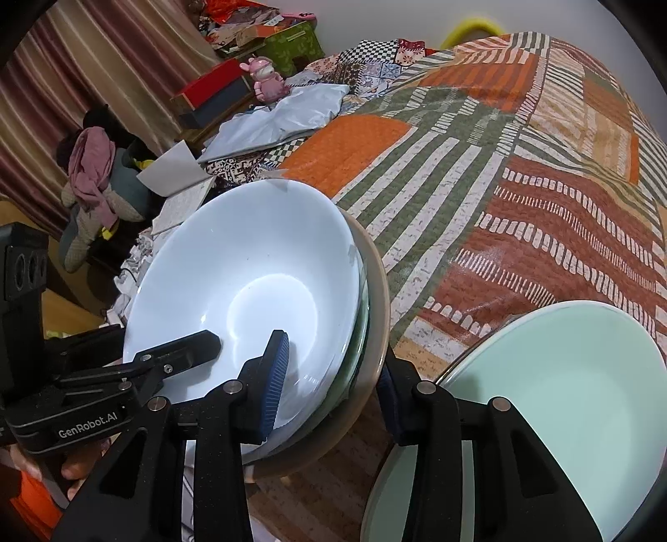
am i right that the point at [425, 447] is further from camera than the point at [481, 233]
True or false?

false

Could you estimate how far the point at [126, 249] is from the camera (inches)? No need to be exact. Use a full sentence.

The point at [126, 249] lies at roughly 34 inches from the camera.

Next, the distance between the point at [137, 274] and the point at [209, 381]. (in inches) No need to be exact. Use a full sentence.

From the point at [137, 274] to the point at [209, 381] it is 23 inches.

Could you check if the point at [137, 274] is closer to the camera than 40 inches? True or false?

true

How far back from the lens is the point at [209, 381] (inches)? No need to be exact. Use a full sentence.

The distance from the camera to the point at [209, 381] comes out to 5 inches.

